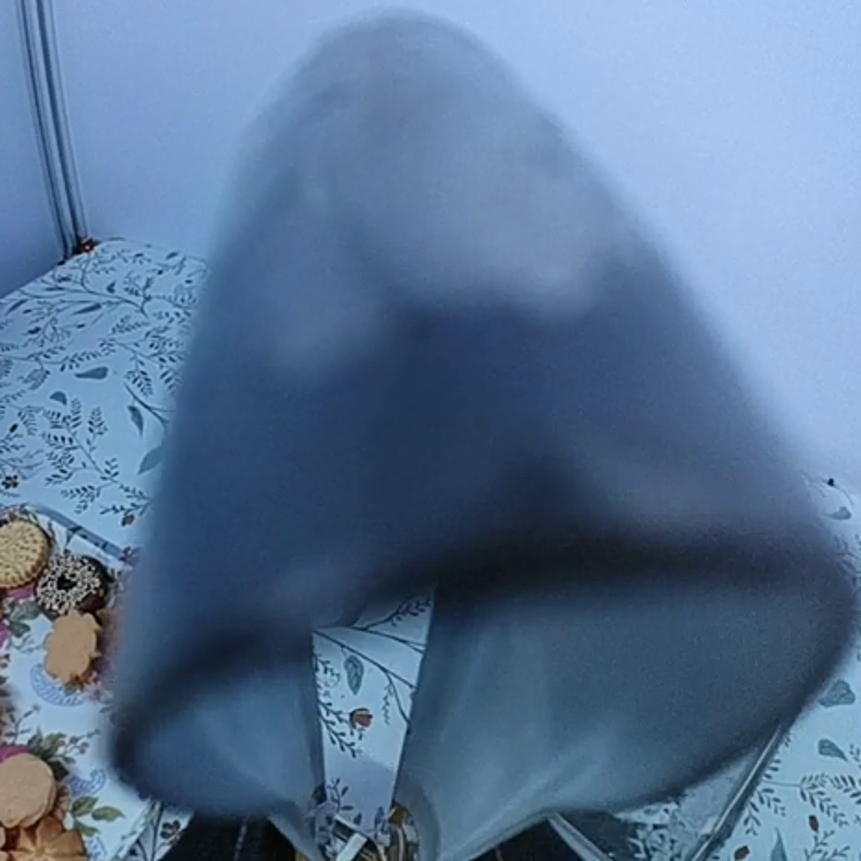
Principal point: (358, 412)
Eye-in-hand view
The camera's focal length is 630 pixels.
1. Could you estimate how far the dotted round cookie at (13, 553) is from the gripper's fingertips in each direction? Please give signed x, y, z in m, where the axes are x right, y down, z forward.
(-0.216, 0.036, 0.256)
